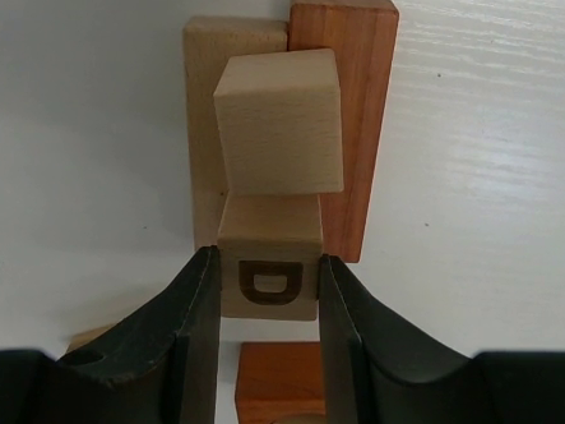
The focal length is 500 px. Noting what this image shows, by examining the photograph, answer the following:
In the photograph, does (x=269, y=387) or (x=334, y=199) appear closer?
(x=334, y=199)

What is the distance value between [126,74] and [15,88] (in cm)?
3.9

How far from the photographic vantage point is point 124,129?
0.566ft

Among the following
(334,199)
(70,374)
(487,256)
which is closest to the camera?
(70,374)

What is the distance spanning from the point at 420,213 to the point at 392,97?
0.048m

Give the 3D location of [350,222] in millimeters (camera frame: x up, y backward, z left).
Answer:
(-4, -174, -23)

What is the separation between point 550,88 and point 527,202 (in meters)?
0.044

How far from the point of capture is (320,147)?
0.124 metres

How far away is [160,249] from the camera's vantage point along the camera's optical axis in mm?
202

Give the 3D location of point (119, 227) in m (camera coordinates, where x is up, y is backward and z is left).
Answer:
(-0.006, -0.197, 0.064)

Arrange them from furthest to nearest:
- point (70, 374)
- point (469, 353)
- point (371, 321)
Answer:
1. point (469, 353)
2. point (371, 321)
3. point (70, 374)

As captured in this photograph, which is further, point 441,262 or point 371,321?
point 441,262

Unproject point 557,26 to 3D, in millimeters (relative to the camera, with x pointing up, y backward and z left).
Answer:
(56, -148, -83)

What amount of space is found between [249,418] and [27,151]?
0.139m

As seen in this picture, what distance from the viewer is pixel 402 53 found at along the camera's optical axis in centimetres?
15.4

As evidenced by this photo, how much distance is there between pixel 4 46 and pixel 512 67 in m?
0.162

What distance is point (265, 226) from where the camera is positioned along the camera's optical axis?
134 millimetres

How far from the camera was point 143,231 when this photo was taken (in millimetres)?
198

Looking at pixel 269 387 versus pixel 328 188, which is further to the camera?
pixel 269 387

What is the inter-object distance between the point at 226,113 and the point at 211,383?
7.2 cm

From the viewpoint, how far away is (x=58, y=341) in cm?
23.6

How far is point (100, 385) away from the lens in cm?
3.4

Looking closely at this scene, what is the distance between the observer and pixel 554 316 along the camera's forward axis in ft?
0.706
